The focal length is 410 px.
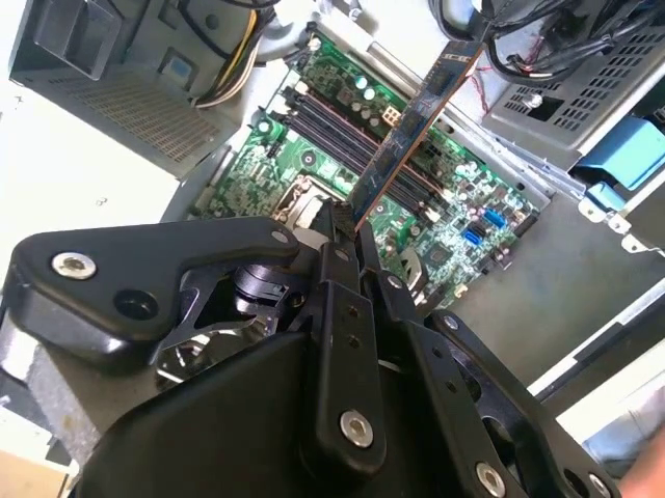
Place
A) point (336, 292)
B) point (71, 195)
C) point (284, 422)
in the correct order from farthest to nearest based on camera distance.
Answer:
point (71, 195) → point (336, 292) → point (284, 422)

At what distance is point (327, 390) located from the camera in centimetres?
6.7

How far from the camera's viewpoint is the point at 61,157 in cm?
19.5

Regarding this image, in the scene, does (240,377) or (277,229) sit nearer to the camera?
(240,377)

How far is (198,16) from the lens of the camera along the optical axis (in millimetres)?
302

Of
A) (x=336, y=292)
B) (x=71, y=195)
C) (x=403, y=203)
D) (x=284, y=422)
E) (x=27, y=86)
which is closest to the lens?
(x=284, y=422)

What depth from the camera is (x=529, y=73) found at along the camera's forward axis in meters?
0.259

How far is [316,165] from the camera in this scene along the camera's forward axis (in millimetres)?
343

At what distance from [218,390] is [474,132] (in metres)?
0.334

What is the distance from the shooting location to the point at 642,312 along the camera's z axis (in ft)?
0.732

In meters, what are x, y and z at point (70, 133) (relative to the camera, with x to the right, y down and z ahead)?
(-0.122, -0.054, 0.190)

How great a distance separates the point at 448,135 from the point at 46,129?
27.7cm

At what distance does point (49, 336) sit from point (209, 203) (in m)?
0.305

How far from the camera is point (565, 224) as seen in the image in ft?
1.091

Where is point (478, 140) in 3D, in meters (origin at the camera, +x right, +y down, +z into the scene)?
(0.125, -0.091, 0.347)

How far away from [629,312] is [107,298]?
0.845 feet

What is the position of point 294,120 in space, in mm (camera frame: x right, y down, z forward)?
(-29, -99, 319)

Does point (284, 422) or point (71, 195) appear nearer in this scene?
point (284, 422)

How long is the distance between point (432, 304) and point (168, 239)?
0.344m

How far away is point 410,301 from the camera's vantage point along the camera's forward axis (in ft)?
0.396

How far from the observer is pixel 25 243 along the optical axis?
0.218 feet

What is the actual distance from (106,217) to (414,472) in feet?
0.652

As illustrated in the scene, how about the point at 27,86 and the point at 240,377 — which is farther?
the point at 27,86
